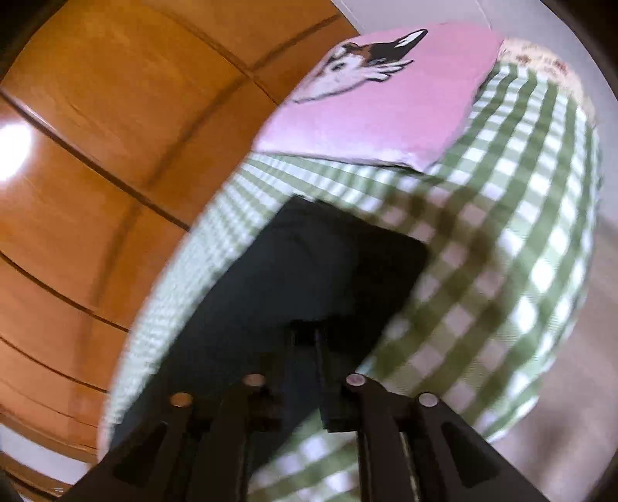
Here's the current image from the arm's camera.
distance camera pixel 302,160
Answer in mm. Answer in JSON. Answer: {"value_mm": 328}
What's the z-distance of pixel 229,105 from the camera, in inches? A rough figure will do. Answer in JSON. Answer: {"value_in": 17}
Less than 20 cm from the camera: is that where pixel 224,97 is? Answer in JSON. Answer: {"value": false}
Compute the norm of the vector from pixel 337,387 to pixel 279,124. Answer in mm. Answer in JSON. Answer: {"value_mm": 397}
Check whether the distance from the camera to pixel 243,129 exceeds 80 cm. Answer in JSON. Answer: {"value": false}
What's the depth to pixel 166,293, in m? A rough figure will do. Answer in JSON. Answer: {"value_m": 0.47}
